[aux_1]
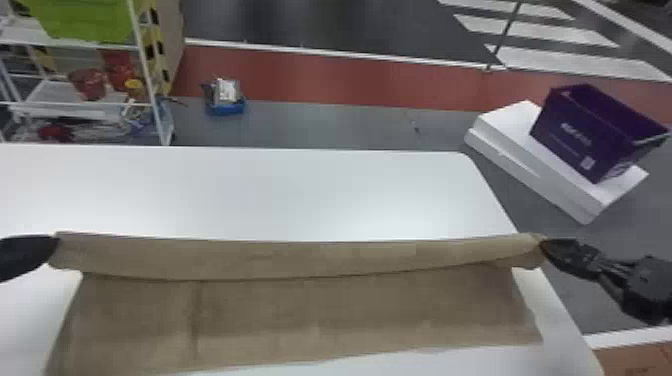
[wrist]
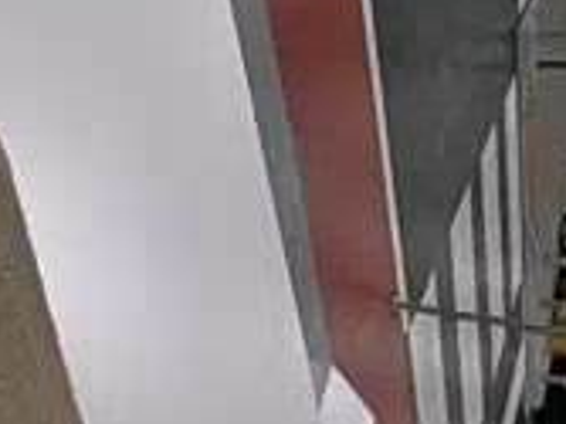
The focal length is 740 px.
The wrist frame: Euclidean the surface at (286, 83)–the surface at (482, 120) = 3.3 meters
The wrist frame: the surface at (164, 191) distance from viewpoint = 0.5 meters
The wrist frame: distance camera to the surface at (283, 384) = 0.7 meters
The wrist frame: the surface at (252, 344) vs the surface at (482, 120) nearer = the surface at (252, 344)
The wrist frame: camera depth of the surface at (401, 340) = 4.0 meters
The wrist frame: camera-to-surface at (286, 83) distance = 2.5 meters
